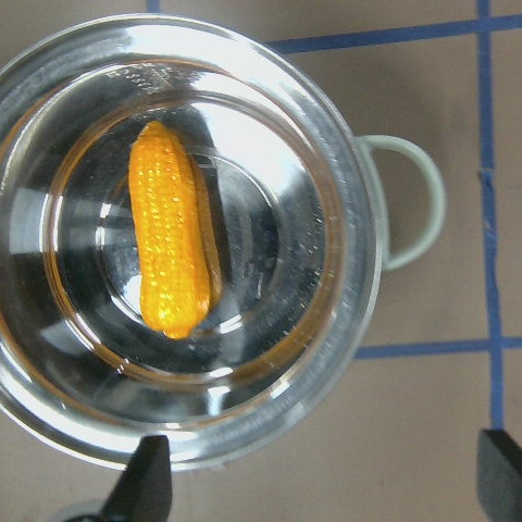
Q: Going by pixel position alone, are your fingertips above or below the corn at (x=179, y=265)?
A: below
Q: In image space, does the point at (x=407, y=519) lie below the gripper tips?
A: yes
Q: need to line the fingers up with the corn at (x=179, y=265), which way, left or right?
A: left
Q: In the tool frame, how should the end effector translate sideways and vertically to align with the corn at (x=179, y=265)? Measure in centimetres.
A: left 7.7 cm, up 4.1 cm
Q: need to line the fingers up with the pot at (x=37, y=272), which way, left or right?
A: left
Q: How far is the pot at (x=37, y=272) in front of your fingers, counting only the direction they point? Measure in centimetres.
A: 15.8 cm
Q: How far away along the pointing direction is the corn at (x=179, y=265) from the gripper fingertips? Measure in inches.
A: 6.3 in
